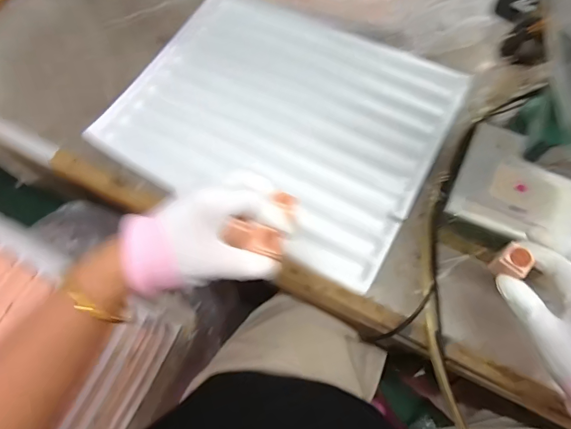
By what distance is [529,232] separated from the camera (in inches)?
14.17

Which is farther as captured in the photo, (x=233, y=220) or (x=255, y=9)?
(x=255, y=9)

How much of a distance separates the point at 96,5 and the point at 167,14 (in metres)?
0.110

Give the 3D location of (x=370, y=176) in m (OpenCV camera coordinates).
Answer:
(0.105, -0.047, 0.482)

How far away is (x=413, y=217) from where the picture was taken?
46.1 centimetres

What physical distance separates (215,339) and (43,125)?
0.420m

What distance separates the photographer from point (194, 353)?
2.096ft

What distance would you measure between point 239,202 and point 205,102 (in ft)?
0.905

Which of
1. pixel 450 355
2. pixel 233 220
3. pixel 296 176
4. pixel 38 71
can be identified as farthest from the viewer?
pixel 38 71

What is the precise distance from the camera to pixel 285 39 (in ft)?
1.753

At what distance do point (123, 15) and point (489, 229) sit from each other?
0.595 metres

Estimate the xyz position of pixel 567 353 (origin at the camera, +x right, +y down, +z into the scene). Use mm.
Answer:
(215, 105, 307)

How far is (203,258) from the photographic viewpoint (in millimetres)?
291

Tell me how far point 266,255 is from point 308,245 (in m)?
0.135

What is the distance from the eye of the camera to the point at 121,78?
1.811ft

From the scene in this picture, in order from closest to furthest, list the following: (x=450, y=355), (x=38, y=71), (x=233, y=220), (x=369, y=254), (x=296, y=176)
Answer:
(x=233, y=220)
(x=450, y=355)
(x=369, y=254)
(x=296, y=176)
(x=38, y=71)

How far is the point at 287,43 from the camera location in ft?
1.754

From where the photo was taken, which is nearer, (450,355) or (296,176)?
(450,355)

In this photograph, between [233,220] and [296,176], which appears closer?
[233,220]

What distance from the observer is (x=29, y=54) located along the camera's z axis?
1.865 feet

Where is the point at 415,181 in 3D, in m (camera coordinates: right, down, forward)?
(0.153, -0.039, 0.465)

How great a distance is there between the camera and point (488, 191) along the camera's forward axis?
41.7cm

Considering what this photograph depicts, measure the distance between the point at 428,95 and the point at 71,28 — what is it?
532 mm
